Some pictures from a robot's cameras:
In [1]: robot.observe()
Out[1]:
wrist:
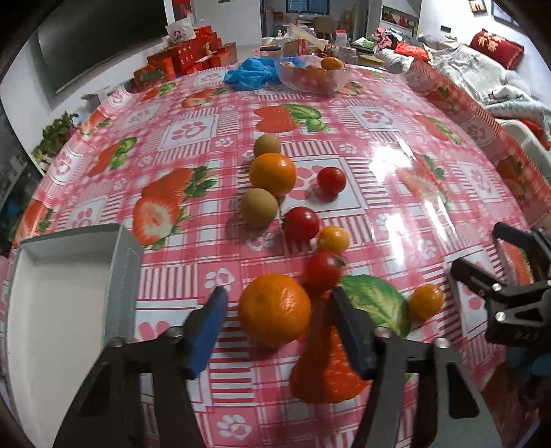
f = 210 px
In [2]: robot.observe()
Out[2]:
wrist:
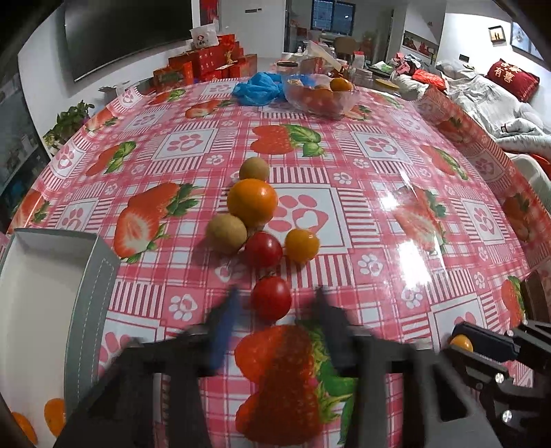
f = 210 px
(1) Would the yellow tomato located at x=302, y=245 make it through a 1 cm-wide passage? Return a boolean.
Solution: False
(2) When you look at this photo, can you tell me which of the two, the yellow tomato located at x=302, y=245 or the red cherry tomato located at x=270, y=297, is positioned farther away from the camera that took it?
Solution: The yellow tomato is further.
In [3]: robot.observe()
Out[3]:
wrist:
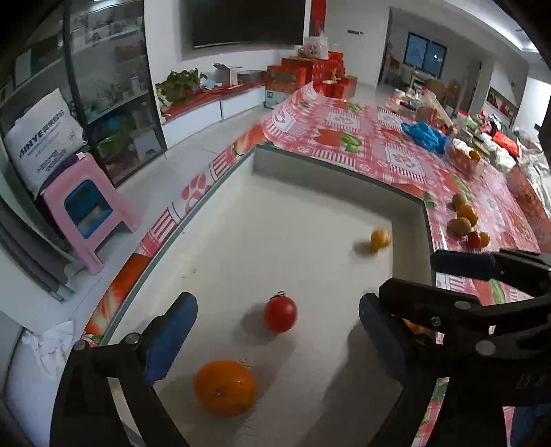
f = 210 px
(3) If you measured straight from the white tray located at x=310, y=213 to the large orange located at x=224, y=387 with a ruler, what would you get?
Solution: About 17.8 cm apart.
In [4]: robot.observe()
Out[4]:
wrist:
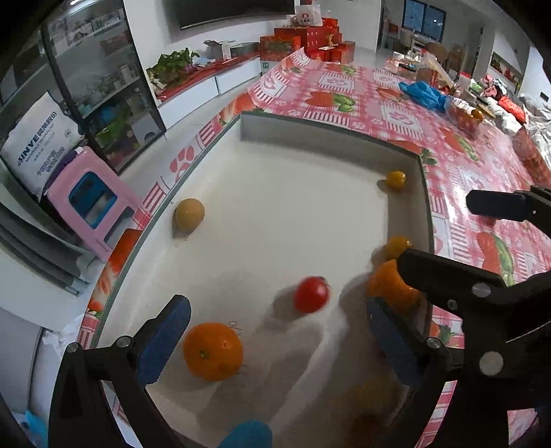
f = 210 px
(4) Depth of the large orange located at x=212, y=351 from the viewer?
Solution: 10.1 cm from the camera.
